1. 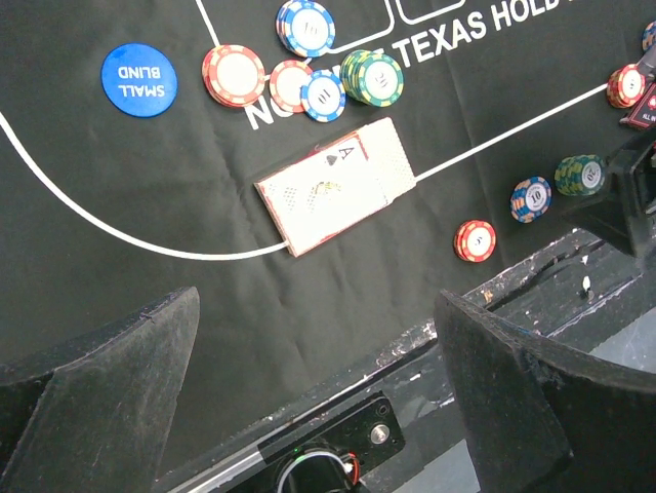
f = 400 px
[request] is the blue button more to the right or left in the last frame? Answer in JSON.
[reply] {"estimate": "left"}
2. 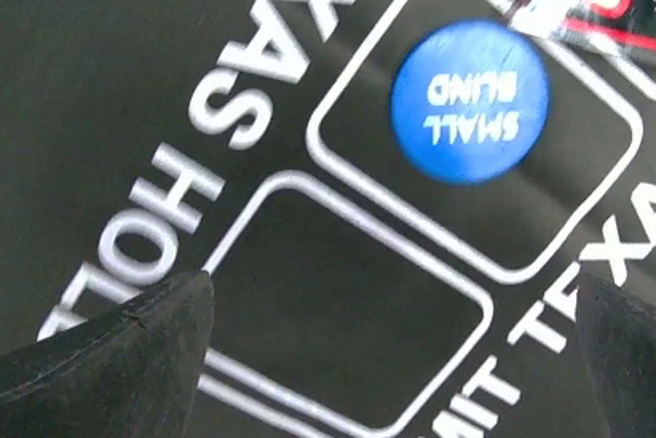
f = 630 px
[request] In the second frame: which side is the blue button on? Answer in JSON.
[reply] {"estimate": "right"}
